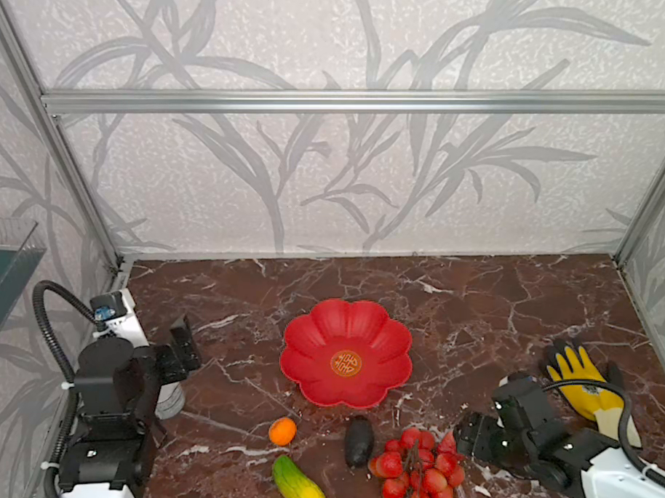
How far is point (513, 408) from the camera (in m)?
0.697
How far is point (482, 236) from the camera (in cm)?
124.8
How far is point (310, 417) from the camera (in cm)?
98.0
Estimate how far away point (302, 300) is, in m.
1.162
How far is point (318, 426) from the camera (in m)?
0.970
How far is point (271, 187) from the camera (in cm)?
113.7
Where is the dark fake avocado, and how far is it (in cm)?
(359, 432), 92.6 cm
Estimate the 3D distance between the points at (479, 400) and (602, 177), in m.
0.547
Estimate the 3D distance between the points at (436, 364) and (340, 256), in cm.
35.7
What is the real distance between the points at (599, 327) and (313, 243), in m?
0.651
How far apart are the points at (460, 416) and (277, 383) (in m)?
0.350
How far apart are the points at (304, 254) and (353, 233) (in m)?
0.129
